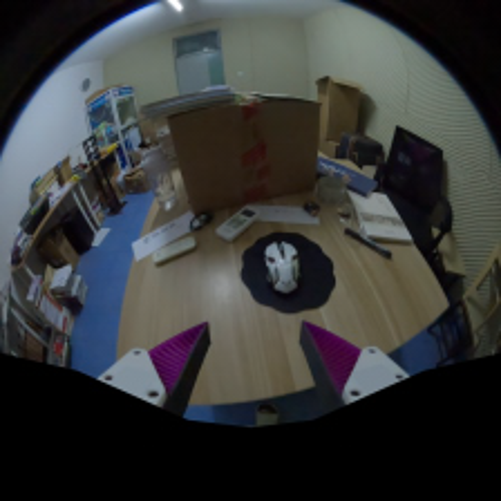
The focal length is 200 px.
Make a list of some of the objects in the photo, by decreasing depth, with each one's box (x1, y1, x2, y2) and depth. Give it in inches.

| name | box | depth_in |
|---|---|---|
| large cardboard box | [315, 76, 362, 143] | 59.3 |
| white paper sheet | [250, 206, 320, 224] | 22.0 |
| clear glass jar | [315, 172, 353, 226] | 21.8 |
| white paper sheet | [132, 212, 195, 262] | 21.7 |
| white remote control | [217, 208, 257, 242] | 20.5 |
| clear glass jar | [141, 148, 177, 210] | 19.7 |
| open notebook | [349, 192, 412, 242] | 19.1 |
| white remote control | [152, 237, 197, 266] | 18.8 |
| large cardboard box | [170, 98, 320, 212] | 18.3 |
| black mouse pad | [242, 233, 335, 313] | 15.3 |
| white computer mouse | [264, 242, 300, 293] | 15.3 |

